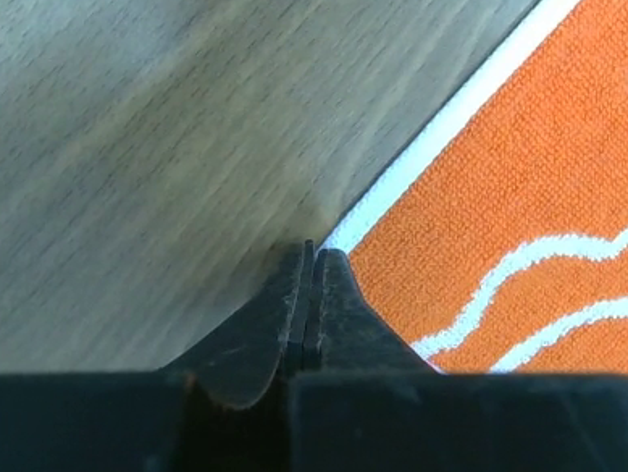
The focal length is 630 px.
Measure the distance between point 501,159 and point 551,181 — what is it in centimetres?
1.5

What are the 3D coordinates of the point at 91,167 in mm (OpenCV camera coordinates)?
(-49, -15, 140)

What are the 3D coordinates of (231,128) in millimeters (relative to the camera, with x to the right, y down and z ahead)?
(-18, -24, 140)

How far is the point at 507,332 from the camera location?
0.169 meters

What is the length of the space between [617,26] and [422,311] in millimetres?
84

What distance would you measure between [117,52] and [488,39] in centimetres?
8.1

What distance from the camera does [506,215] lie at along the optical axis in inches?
6.14

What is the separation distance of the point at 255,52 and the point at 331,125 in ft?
0.077

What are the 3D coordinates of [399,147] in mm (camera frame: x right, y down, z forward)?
(20, -21, 146)

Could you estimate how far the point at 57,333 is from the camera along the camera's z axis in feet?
0.506

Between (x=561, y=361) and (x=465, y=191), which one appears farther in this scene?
(x=561, y=361)

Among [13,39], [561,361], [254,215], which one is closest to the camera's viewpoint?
[13,39]

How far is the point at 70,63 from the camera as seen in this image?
0.428ft

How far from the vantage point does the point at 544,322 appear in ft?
0.557

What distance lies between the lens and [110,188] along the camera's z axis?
142mm

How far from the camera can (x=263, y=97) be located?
0.138 metres

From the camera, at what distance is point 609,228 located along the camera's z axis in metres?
0.161

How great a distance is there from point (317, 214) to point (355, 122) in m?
0.024

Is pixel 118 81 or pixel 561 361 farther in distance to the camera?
pixel 561 361

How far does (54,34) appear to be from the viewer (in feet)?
0.419

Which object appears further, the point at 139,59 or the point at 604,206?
the point at 604,206

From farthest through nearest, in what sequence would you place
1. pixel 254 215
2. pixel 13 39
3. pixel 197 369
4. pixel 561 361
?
pixel 561 361
pixel 254 215
pixel 13 39
pixel 197 369
